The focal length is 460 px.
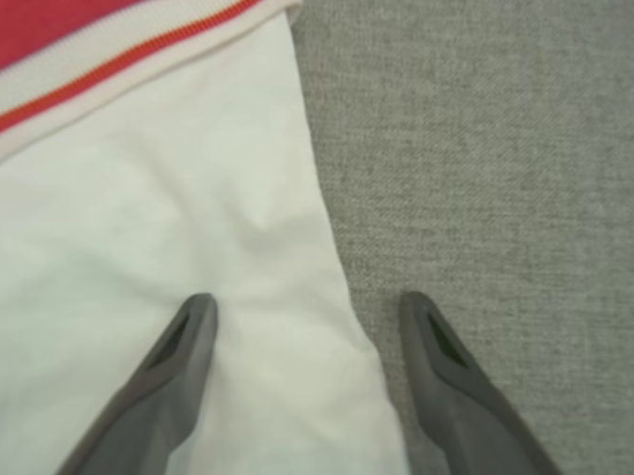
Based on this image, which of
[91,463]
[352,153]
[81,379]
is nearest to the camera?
[91,463]

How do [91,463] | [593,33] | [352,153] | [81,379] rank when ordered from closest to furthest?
1. [91,463]
2. [81,379]
3. [352,153]
4. [593,33]

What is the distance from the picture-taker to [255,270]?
0.307 feet

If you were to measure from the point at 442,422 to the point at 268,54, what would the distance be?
0.086m

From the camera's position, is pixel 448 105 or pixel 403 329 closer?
pixel 403 329

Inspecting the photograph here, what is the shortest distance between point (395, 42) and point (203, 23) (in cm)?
4.8

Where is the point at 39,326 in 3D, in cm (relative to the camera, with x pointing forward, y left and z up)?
(8.5, 5.4, -1.7)

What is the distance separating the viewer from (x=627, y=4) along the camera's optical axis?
134mm

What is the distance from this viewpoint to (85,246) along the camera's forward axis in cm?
9.1

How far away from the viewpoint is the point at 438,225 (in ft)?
0.338

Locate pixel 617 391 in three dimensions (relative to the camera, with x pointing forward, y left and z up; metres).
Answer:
(0.094, -0.061, -0.031)

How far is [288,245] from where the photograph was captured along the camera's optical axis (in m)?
0.095

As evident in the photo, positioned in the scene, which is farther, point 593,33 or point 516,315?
point 593,33

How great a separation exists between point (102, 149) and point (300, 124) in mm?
43

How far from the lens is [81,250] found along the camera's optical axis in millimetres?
91

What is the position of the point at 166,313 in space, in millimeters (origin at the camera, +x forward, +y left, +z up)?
(90, 30, -15)

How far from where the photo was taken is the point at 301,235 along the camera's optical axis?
96 mm

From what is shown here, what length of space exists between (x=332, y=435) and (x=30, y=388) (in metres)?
0.057

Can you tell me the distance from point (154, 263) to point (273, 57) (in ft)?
0.178

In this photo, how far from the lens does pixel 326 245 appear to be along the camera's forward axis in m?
0.096

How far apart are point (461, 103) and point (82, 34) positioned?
0.289 ft

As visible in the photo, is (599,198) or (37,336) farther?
(599,198)

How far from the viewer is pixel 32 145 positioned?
0.095 metres
